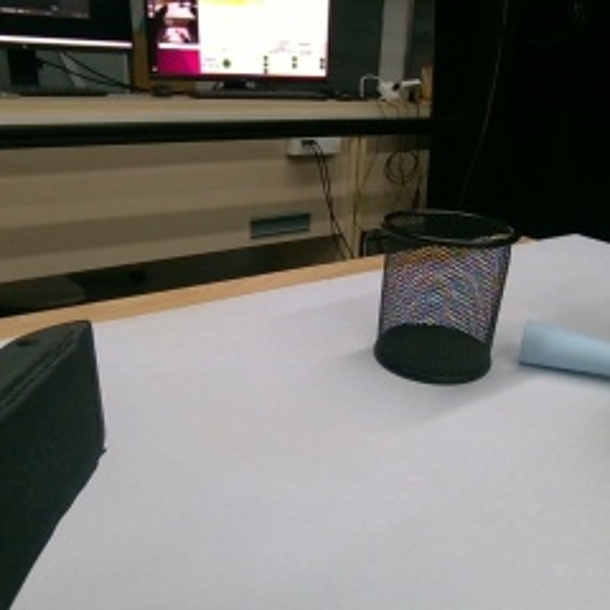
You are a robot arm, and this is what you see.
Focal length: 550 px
Could the gripper sweep through the whole left half of the photo and hit the cup? No
If you counted objects on each side of the photo's vertical midline, which side's count, left or right, would include the cup? Right
